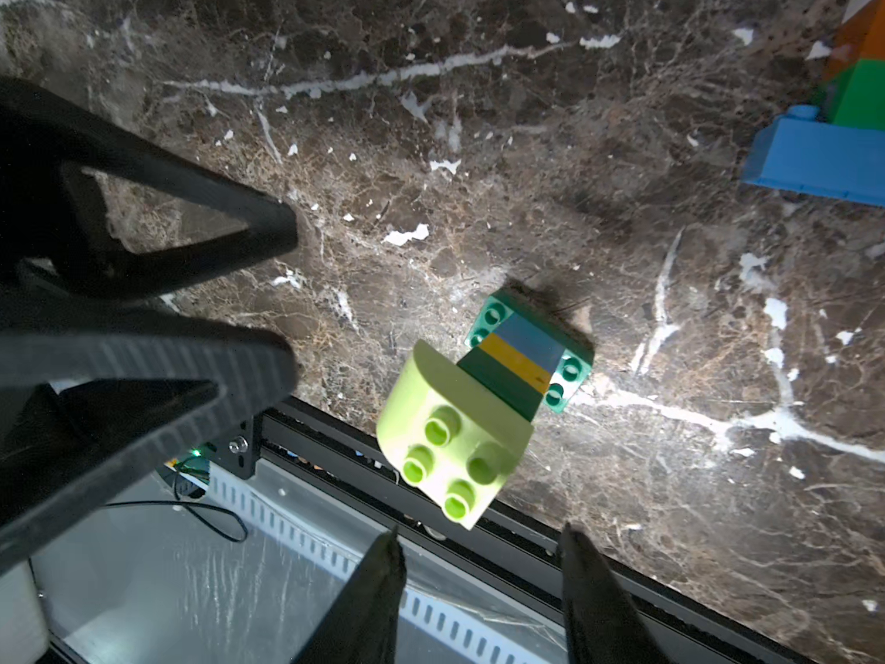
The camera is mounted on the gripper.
(1) Measure how far the light green studded plastic brick located at (x=453, y=437) is from the gripper's fingertips. Measure in centimetres.
Solution: My estimate: 2.9 cm.
